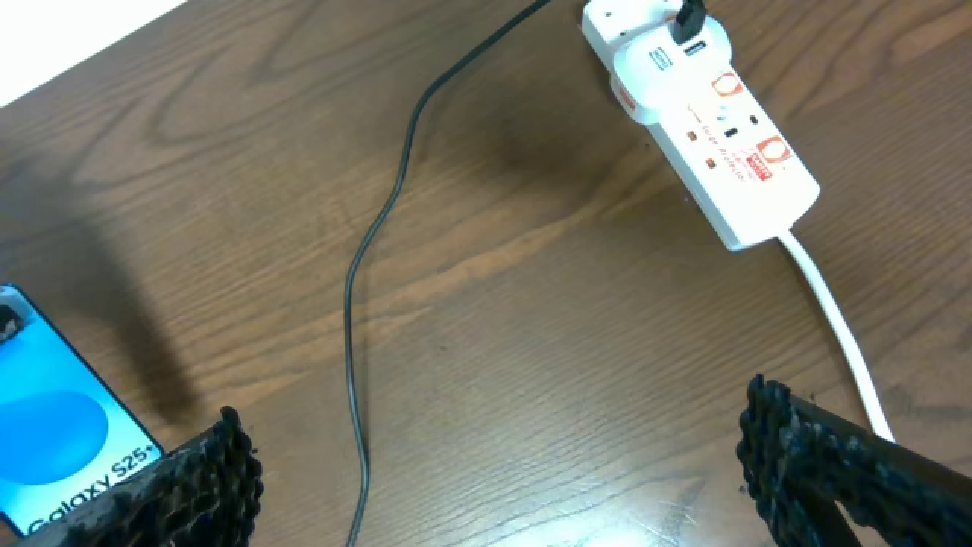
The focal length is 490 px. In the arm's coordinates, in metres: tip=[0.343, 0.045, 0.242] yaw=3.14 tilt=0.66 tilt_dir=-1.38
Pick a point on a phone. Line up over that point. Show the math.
Phone: pixel (76, 442)
Spot straight below the gripper: (535, 400)
Error right in the image ≈ -0.268 m
Error up in the image ≈ -0.026 m
Image right, in the arm's axes = (cos(yaw), sin(yaw)) = (cos(3.14), sin(3.14)) = (-1.000, 0.002)
Image up, in the arm's axes = (-sin(yaw), cos(yaw)) = (-0.002, -1.000)
Move = error right · image right + error up · image up = -0.268 · (-1.000, 0.002) + (-0.026) · (-0.002, -1.000) = (0.268, 0.025) m
New position = tip + move = (0.343, 0.045) + (0.268, 0.025) = (0.611, 0.070) m
Distance to move = √(0.268² + 0.025²) = 0.269 m
Already lined up (within 0.02 m)? 0.269 ≥ 0.02, so no
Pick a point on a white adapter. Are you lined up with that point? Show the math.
White adapter: pixel (684, 93)
Spot straight below the gripper: (535, 400)
Error right in the image ≈ 0.098 m
Error up in the image ≈ 0.187 m
Image right, in the arm's axes = (cos(yaw), sin(yaw)) = (cos(3.14), sin(3.14)) = (-1.000, 0.002)
Image up, in the arm's axes = (-sin(yaw), cos(yaw)) = (-0.002, -1.000)
Move = error right · image right + error up · image up = 0.098 · (-1.000, 0.002) + 0.187 · (-0.002, -1.000) = (-0.098, -0.187) m
New position = tip + move = (0.343, 0.045) + (-0.098, -0.187) = (0.245, -0.142) m
Distance to move = √((-0.098)² + (-0.187)²) = 0.211 m
Lined up (within 0.02 m)? 0.211 ≥ 0.02, so no
